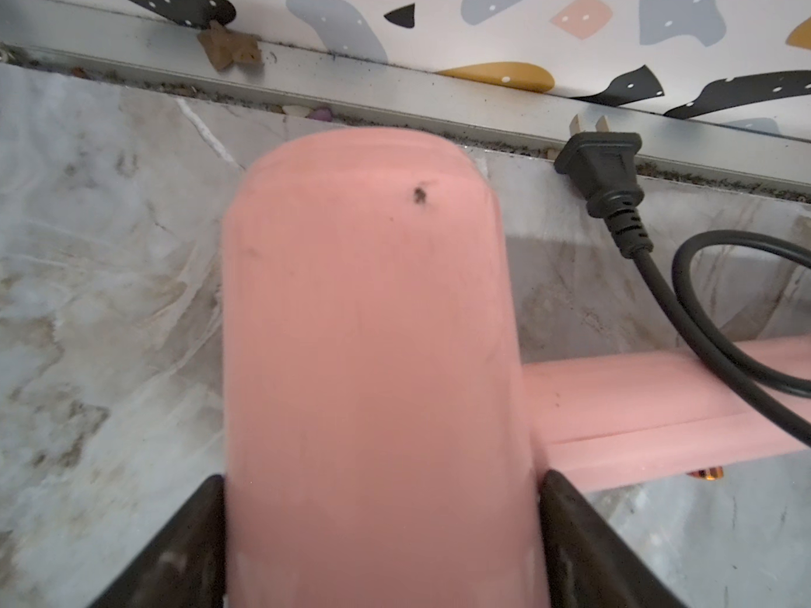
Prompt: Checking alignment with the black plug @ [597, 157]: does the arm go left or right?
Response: Confirmed: right.

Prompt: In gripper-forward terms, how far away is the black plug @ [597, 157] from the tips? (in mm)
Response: Close to 91 mm.

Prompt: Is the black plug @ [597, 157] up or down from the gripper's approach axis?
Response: It's up.

